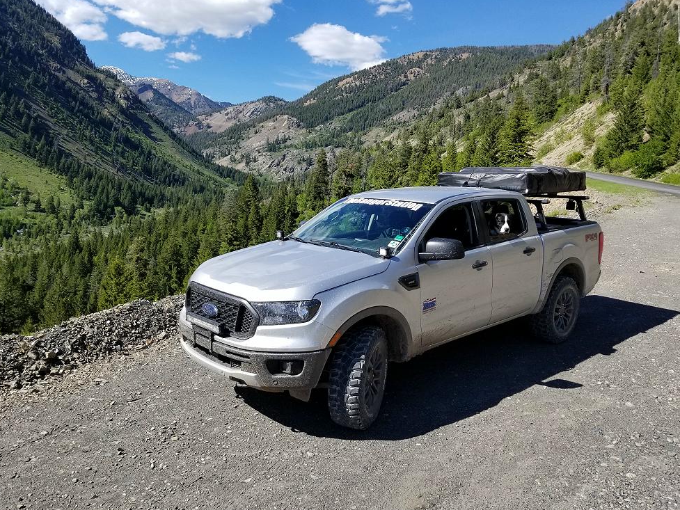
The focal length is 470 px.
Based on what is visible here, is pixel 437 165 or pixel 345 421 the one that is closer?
pixel 345 421

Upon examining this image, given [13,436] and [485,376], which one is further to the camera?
[485,376]

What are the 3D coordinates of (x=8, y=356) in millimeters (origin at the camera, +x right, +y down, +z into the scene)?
(-4107, 1257, 5798)

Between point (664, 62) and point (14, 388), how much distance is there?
80049 millimetres

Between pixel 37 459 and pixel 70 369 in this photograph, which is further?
pixel 70 369

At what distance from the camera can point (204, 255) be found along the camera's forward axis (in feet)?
260

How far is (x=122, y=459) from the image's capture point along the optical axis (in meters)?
4.17

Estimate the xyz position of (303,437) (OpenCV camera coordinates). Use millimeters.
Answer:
(-353, 1776, 4571)

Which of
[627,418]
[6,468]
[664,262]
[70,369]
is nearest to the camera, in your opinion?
[6,468]

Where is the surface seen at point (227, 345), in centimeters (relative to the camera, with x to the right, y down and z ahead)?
(-106, 85, 443)

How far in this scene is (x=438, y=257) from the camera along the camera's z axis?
4.95m

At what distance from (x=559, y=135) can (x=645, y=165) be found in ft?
107

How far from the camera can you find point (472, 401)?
5.29 meters

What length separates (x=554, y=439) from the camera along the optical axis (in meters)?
4.51

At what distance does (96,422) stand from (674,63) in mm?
77554

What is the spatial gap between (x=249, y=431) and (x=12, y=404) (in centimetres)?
270

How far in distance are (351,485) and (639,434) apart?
292 cm

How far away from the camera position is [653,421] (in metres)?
4.85

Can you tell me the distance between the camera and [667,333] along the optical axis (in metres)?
7.47

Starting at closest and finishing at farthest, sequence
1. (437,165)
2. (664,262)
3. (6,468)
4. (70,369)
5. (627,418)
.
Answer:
(6,468)
(627,418)
(70,369)
(664,262)
(437,165)

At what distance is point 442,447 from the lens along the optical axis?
4.40m

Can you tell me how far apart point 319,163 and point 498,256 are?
2760 inches

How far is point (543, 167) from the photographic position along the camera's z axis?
7426mm
